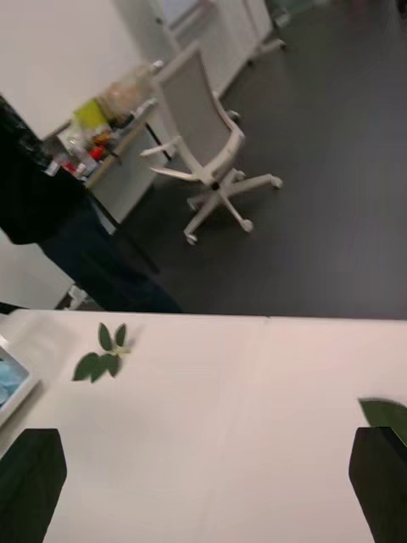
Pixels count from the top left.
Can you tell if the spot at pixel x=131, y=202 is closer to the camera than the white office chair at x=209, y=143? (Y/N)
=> N
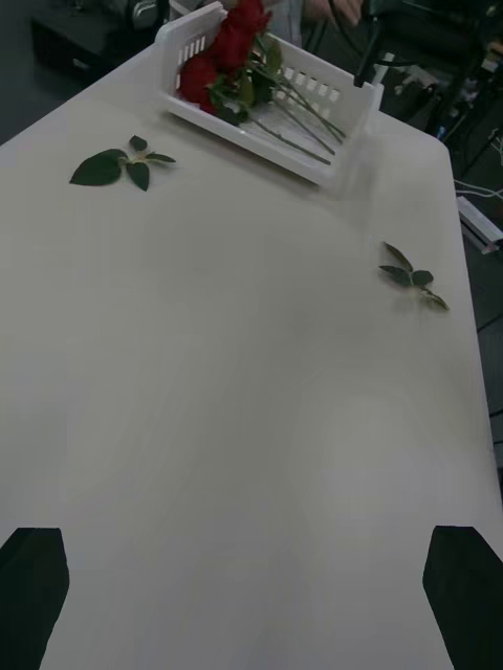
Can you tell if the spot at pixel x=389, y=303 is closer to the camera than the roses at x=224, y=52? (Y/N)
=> Y
